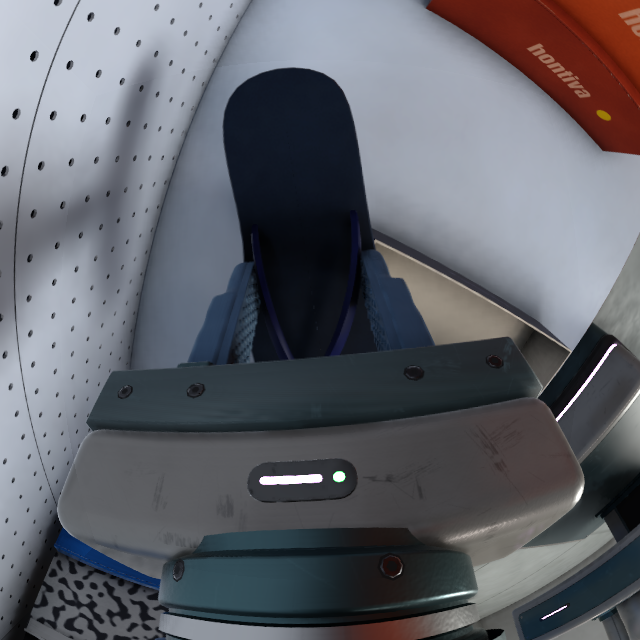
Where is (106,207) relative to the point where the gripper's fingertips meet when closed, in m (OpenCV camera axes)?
(-0.144, -0.056, 0.027)

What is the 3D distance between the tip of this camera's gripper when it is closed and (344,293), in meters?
0.024

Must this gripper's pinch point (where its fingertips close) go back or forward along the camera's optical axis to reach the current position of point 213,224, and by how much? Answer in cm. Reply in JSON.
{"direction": "forward", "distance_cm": 13.8}

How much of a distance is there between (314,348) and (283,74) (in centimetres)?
14.6

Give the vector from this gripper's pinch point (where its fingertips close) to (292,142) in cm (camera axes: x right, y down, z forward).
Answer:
(-0.7, -6.0, -2.2)

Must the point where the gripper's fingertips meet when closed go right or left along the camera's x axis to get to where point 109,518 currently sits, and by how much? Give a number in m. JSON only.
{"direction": "left", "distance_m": 0.034}

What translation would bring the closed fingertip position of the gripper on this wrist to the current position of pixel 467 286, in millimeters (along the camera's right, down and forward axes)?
(131, -5, 100)

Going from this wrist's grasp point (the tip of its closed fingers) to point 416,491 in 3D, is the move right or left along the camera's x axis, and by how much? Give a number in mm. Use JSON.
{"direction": "right", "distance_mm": 22}

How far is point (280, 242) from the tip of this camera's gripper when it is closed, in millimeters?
21

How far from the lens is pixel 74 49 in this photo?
8.2 cm

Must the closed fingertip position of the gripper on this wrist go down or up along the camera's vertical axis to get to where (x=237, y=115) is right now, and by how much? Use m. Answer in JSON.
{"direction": "up", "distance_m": 0.073}

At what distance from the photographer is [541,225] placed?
0.988 ft

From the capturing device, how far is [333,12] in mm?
209

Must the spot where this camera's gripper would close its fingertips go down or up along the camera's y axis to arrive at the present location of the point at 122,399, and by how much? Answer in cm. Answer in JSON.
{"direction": "down", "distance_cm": 4.3}

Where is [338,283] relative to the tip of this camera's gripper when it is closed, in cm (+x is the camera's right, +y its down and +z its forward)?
(1.5, 0.4, 1.0)

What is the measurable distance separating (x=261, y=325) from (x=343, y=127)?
0.112 metres

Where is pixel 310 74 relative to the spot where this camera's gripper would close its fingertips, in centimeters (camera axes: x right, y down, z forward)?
(0.1, -9.1, -3.8)

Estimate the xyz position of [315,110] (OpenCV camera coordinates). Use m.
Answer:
(-0.002, -0.097, 0.133)

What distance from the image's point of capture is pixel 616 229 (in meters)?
0.298

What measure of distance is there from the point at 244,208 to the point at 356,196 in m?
0.055
